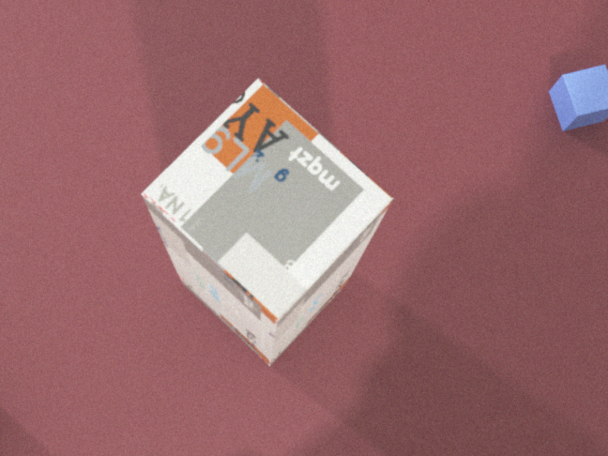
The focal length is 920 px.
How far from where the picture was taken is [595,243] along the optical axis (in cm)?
57.1

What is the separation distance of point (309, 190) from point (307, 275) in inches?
1.32

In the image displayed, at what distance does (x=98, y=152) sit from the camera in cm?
56.9

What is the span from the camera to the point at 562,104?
0.577m

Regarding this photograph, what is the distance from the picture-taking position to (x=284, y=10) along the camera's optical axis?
59.7cm

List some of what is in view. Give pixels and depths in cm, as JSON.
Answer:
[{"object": "cube", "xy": [584, 98], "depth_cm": 56.3}, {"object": "box", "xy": [265, 220], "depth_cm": 35.5}]

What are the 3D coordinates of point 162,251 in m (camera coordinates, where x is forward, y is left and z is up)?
(0.556, 0.086, -0.015)

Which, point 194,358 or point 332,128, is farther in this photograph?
point 332,128

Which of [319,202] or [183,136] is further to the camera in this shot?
[183,136]

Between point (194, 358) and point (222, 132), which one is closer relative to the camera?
point (222, 132)

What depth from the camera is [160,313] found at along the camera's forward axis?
54.7cm

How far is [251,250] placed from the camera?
352 mm

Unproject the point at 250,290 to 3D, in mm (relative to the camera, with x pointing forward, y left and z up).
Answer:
(348, 20, -24)

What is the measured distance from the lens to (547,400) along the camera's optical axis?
1.796ft

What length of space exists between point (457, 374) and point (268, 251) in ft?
0.773

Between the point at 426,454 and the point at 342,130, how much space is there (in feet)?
0.669

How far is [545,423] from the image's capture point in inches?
21.42

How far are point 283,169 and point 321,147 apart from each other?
1.7 centimetres
